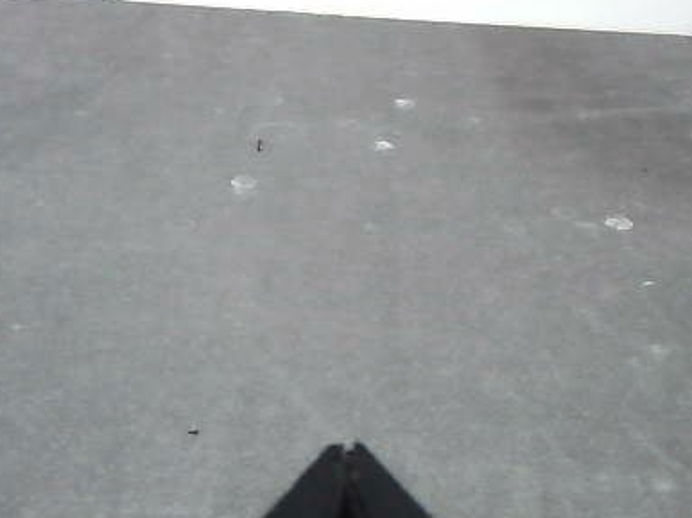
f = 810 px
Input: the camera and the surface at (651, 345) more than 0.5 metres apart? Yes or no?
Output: No.
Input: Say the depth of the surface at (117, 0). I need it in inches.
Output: Approximately 28.1 inches.
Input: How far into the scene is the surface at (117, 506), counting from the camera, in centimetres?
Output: Approximately 26.0 centimetres.
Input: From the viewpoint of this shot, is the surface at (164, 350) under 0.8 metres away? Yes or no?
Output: Yes.
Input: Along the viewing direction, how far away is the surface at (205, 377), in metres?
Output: Approximately 0.315 metres.
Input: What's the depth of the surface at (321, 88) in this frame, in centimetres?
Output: Approximately 57.8 centimetres.
